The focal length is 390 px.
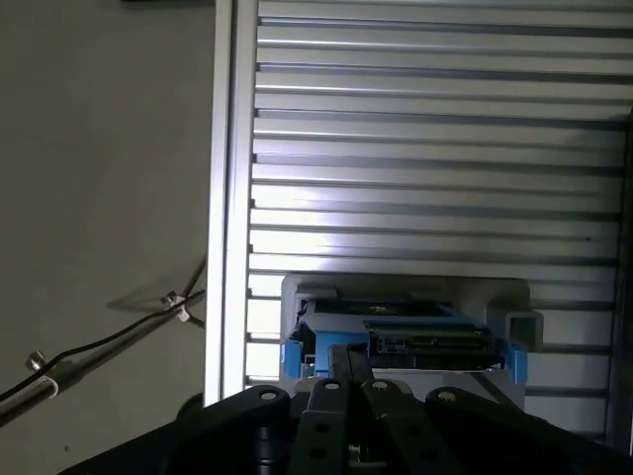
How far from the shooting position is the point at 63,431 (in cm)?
122.1

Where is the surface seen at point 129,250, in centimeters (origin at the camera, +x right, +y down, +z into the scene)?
(-58.4, 3.4, 118.8)

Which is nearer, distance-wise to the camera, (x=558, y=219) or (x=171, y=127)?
(x=558, y=219)

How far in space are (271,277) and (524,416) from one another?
10.64 inches

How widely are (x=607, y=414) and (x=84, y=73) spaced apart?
56.84 inches

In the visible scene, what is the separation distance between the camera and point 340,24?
13.37 inches

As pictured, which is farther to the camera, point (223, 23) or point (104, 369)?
point (104, 369)

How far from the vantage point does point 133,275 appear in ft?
3.91

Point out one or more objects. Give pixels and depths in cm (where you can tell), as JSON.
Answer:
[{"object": "blue-framed disk", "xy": [397, 335], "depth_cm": 19.6}, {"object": "cable", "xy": [98, 343]}]

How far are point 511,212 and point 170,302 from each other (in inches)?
28.65

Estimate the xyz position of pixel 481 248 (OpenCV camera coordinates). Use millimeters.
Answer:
(145, 8, 343)

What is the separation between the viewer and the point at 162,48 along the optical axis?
3.829 ft

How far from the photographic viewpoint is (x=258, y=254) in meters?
0.35

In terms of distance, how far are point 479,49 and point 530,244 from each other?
17.8cm

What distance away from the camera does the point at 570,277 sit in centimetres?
34.2

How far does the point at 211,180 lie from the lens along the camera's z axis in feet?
1.13

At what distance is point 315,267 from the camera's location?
0.35m

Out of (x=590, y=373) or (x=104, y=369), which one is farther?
(x=104, y=369)
